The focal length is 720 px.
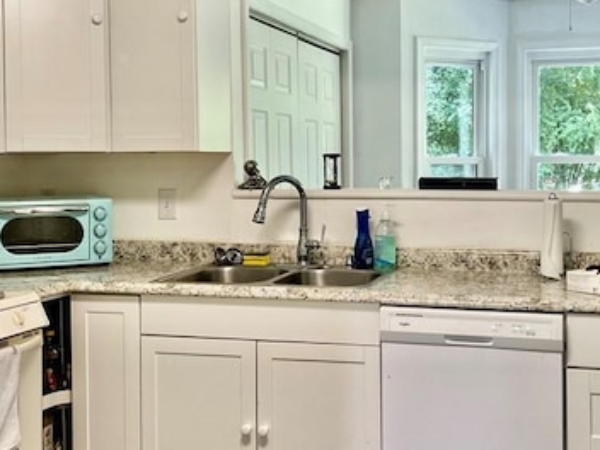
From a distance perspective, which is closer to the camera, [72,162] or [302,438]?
[302,438]

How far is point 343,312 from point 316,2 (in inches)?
92.4

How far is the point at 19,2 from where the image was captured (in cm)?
284

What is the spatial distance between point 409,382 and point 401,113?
2.51 meters

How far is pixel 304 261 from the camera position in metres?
2.99

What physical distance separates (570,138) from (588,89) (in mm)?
380

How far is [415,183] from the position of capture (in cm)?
459

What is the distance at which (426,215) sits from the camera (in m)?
2.88

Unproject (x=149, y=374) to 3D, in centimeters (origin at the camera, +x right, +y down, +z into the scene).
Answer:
(-52, 52, 267)

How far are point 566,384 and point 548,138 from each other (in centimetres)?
319

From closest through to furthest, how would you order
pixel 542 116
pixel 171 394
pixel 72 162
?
pixel 171 394, pixel 72 162, pixel 542 116

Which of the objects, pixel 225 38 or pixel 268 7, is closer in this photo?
pixel 225 38

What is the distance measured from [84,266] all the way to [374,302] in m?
1.33

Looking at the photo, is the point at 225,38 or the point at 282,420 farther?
the point at 225,38

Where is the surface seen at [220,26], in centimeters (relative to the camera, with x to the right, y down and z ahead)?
(-32, -82, 296)

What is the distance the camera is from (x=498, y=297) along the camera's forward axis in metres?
2.24

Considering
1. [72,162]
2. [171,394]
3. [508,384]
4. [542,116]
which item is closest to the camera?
[508,384]

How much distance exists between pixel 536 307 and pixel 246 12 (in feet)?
5.96

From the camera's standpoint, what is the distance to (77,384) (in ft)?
9.10

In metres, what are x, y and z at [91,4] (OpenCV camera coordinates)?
(-0.81, -0.87, 2.89)

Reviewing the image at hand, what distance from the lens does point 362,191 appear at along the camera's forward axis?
9.73 ft

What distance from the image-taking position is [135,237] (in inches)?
131

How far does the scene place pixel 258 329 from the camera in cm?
253
